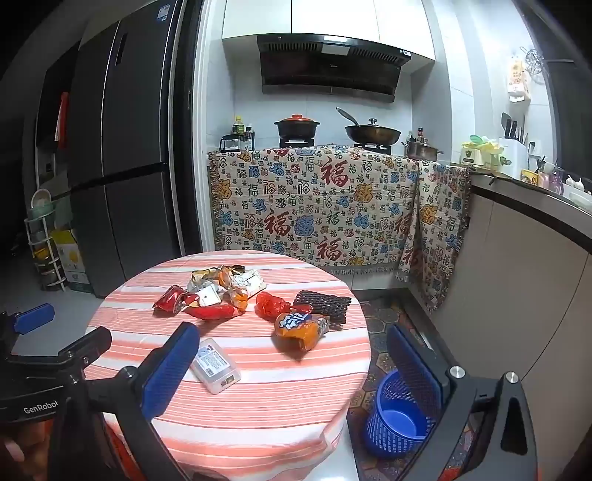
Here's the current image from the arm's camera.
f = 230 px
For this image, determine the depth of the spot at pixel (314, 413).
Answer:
10.4 inches
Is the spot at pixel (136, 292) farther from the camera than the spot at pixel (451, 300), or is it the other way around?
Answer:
the spot at pixel (451, 300)
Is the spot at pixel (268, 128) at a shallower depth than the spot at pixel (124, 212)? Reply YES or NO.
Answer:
NO
